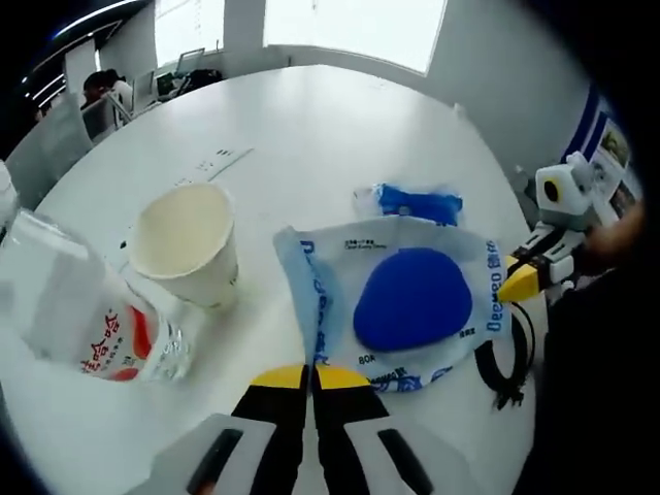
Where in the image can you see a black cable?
(500, 361)

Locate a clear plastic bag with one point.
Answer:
[343, 278]

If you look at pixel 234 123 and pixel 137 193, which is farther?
pixel 234 123

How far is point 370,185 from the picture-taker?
0.269m

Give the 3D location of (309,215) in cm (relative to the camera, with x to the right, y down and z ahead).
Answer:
(-1.1, -5.1, 23.2)

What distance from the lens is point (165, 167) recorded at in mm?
274

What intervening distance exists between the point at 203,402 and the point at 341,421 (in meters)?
0.135

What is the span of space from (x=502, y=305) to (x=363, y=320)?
0.509 feet

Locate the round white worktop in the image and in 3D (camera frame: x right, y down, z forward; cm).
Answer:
[330,113], at (2.3, -32.4, 39.8)

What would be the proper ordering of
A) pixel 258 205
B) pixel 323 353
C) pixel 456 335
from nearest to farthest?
pixel 323 353
pixel 456 335
pixel 258 205

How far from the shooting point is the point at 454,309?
0.516ft

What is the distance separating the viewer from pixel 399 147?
341 millimetres

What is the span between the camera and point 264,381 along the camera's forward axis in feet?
0.283

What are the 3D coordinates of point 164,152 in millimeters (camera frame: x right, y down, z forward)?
(-300, -212, 302)

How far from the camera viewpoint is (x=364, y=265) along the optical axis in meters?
0.170

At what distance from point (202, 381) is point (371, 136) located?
0.436m

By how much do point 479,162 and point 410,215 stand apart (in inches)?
15.94

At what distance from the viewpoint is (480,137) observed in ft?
2.001

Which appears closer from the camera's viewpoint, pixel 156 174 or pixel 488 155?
pixel 156 174

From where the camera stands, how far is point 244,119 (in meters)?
0.366

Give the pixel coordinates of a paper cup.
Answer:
(186,248)
